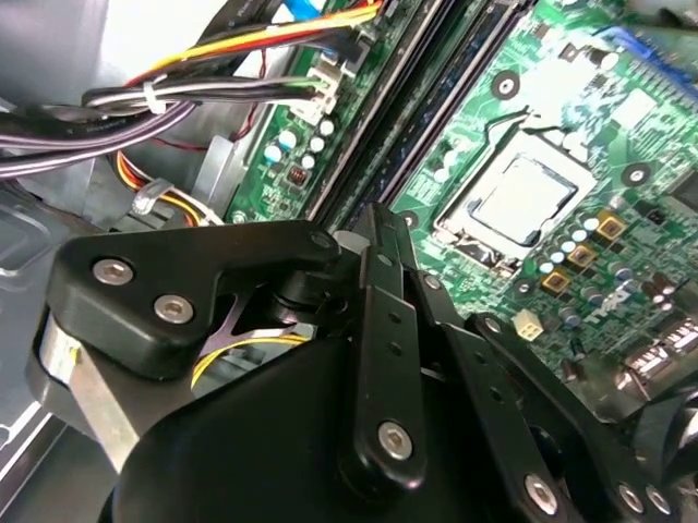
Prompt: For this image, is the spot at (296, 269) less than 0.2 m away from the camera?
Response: Yes.

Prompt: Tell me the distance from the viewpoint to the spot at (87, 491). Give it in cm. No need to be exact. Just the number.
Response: 19

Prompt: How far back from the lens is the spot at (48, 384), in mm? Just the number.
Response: 80

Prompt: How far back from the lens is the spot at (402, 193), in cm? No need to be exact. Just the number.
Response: 21

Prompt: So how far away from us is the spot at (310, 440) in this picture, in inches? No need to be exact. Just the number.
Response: 3

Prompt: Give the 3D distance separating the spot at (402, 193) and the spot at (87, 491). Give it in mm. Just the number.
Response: 201

